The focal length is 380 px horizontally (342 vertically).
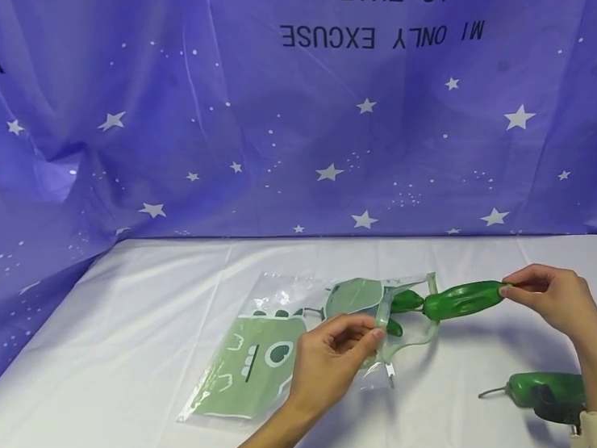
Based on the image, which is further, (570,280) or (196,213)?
(196,213)

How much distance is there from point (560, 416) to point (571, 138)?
442 millimetres

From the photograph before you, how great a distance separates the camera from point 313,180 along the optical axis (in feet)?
2.093

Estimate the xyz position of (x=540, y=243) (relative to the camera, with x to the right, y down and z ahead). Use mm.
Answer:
(476, 46, 677)

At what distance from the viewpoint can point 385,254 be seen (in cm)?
71.5

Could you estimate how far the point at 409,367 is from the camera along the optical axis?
519mm

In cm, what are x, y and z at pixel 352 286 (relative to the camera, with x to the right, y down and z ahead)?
(8.2, 10.5, 57.8)

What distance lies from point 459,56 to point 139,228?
66.4 cm

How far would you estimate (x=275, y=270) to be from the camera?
70.4 cm

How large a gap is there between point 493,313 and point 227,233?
50.5 cm

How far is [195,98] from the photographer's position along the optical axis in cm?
55.9

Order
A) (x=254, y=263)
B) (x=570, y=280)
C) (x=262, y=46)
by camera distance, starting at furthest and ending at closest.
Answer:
(x=254, y=263), (x=262, y=46), (x=570, y=280)

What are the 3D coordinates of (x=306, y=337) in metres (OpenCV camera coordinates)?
(0.010, 0.129, 0.400)

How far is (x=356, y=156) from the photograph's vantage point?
23.46 inches

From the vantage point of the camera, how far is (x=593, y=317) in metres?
0.360

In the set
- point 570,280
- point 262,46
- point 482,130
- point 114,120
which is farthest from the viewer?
point 114,120

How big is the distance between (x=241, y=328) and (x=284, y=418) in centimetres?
24.5

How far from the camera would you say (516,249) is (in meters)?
0.670

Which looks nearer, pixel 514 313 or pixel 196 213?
pixel 514 313

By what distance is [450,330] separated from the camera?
1.838 ft

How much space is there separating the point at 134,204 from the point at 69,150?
0.542ft

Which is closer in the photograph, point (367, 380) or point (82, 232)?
point (367, 380)

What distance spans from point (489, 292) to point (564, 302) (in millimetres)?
102
